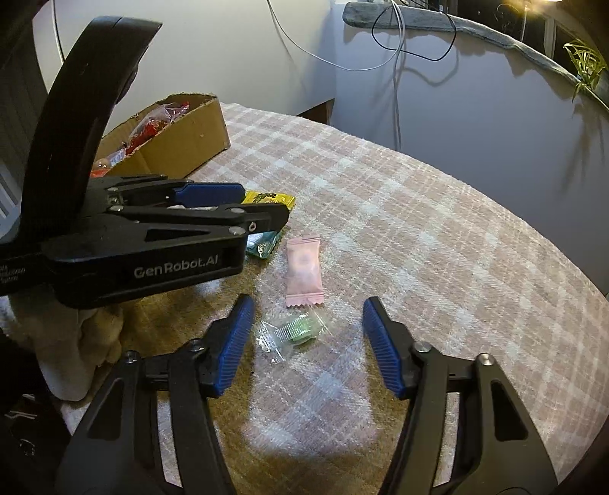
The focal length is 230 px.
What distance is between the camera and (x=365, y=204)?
6.88 inches

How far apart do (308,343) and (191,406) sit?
0.081m

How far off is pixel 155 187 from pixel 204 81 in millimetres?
341

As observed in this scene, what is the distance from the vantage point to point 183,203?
147 mm

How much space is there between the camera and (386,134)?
607 mm

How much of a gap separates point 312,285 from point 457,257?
10.4cm

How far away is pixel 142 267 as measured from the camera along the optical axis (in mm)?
61

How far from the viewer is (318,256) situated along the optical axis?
145mm

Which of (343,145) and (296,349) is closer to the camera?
(296,349)

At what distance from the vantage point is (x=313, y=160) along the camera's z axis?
21.4 centimetres

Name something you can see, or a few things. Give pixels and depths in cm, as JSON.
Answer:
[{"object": "green candy", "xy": [297, 329], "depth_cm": 11.9}]

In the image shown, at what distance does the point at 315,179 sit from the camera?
196 millimetres

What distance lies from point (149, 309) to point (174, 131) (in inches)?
6.21

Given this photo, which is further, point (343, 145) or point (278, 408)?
point (343, 145)

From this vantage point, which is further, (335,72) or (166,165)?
(335,72)

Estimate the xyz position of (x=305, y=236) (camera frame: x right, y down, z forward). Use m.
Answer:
(0.000, -0.003, 0.161)

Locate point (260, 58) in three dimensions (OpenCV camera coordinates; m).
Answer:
(-0.097, -0.388, 0.381)

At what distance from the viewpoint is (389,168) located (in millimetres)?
200
